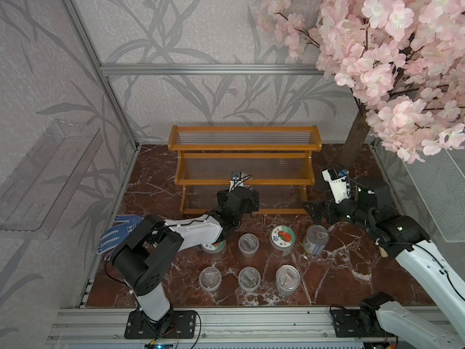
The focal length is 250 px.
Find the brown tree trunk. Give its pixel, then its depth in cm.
(350, 153), 91.5 cm
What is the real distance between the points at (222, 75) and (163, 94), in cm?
26.3
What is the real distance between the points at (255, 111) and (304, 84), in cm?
23.4
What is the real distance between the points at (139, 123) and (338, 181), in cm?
92.8
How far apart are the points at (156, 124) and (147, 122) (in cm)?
3.7
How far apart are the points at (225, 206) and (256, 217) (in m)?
0.288
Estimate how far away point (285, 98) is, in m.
1.091
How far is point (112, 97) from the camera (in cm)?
103.2
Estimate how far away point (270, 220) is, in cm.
97.8
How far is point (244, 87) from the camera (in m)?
1.051
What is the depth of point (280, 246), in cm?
82.1
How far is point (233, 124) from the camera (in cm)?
119.4
